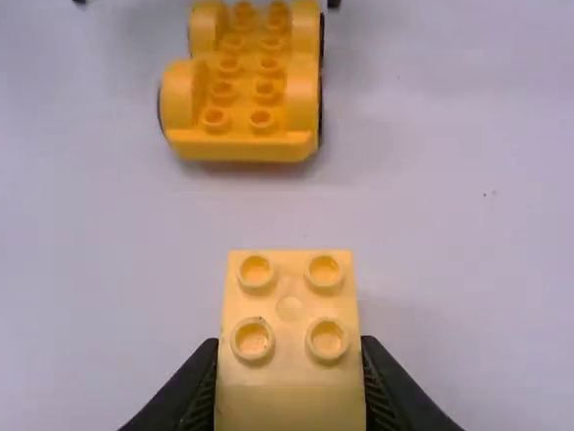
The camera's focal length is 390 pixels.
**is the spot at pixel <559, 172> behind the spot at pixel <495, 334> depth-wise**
Yes.

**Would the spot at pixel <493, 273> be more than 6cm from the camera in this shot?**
Yes.

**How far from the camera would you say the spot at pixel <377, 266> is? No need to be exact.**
13cm.

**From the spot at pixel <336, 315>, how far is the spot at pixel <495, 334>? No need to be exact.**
6cm.

